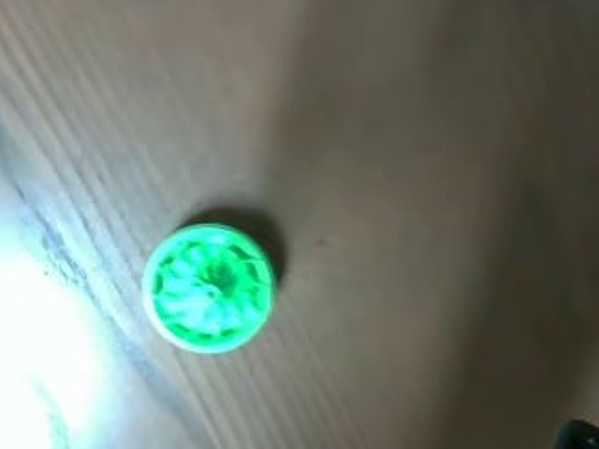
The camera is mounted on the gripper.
Prompt: Looking at this photo, what's the depth of pixel (317, 37)?
Response: 25.7 cm.

Prompt: How far away from the viewer does pixel (241, 409) sit?
Response: 26.8 cm.

Prompt: What's the range from the camera to pixel (437, 4)?
Response: 26.4 cm.

Prompt: How far into the scene is pixel (56, 388), counting from the camera?
Response: 25.3 cm.

Prompt: Is the distance from the camera to pixel (315, 446) greater than the distance to pixel (41, 30)? (yes/no)
Response: Yes.

Prompt: What is the depth value of pixel (150, 185)?
Response: 25.1 cm.

